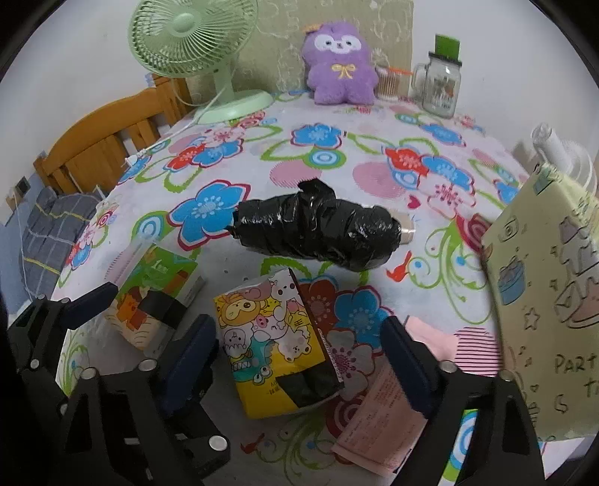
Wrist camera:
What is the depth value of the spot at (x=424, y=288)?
143 mm
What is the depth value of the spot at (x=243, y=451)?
92 mm
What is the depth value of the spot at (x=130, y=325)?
117 mm
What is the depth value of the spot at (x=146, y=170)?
285 mm
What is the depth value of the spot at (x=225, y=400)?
111 mm
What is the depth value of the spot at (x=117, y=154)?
546 mm
